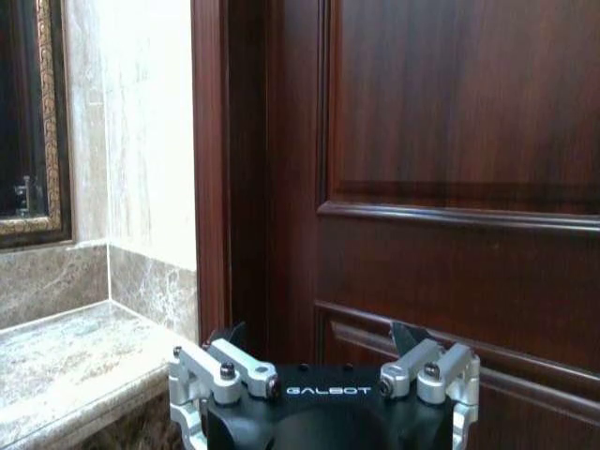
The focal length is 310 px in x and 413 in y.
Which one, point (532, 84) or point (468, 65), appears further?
point (468, 65)

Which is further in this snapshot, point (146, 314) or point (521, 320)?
point (146, 314)

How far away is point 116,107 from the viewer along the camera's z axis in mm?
752

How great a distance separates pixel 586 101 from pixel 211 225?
0.539 metres

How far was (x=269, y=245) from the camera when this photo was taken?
0.623 metres

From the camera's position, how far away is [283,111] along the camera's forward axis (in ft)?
1.915

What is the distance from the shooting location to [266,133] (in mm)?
606

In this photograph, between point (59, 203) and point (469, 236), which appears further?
point (59, 203)

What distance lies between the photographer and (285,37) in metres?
0.572

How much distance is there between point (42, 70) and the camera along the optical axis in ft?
2.126

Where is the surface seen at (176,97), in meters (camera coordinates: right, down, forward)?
(-0.257, -0.203, 0.620)

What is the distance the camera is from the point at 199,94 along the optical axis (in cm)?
53.8

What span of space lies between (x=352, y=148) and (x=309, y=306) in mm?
232

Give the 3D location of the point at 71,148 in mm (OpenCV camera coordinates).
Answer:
(-540, -144, 709)

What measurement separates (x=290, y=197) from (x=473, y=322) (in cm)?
34.2

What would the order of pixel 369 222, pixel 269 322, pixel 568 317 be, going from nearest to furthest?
pixel 568 317
pixel 369 222
pixel 269 322

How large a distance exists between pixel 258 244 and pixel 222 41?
279 mm

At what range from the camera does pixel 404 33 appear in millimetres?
456

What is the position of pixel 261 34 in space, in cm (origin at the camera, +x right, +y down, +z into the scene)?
(-8.0, -28.0, 57.9)

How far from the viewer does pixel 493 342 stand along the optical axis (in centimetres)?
42.0

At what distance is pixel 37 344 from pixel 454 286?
2.464 feet

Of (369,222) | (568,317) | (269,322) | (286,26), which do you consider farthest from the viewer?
(269,322)

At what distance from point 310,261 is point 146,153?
0.423 meters
